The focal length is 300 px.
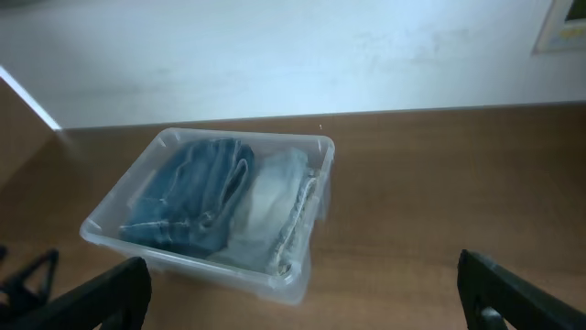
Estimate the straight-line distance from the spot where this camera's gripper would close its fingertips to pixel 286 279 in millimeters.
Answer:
300

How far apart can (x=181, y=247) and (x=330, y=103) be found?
1.688ft

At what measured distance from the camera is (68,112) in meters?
0.995

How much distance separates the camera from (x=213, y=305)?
0.502 m

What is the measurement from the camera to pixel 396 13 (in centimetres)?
60.6

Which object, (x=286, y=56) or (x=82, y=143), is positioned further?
(x=82, y=143)

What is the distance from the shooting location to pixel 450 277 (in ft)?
1.519

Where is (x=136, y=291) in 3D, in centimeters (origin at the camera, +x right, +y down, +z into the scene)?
(-4.6, 3.8, 8.9)

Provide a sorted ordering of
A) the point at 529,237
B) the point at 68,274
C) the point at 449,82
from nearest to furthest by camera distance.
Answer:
the point at 529,237 < the point at 68,274 < the point at 449,82

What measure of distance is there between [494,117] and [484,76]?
0.323 feet

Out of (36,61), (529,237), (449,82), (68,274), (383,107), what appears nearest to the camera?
(529,237)

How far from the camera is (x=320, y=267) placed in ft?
1.689

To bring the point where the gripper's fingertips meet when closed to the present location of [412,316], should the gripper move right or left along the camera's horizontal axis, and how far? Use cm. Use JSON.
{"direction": "right", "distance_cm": 18.1}

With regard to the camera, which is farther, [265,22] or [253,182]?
[265,22]

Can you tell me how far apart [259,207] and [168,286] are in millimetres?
231

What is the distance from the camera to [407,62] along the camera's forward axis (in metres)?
0.676

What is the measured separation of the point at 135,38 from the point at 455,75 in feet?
2.585

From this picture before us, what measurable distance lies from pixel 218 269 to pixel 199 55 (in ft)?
1.862

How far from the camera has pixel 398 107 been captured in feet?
2.511

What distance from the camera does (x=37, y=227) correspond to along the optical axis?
0.716m

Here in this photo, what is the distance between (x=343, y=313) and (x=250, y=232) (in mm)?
191

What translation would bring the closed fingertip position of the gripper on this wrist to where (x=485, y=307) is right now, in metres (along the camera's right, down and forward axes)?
(0.053, 0.004, -0.015)

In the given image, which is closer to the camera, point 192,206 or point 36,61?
point 192,206

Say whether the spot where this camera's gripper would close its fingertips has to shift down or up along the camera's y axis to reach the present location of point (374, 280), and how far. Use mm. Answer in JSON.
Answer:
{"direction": "down", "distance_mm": 155}

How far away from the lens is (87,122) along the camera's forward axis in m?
1.010

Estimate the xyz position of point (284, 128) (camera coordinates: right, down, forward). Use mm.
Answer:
(-16, -94, 800)

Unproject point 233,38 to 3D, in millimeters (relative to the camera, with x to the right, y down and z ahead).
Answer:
(-135, -299, 710)
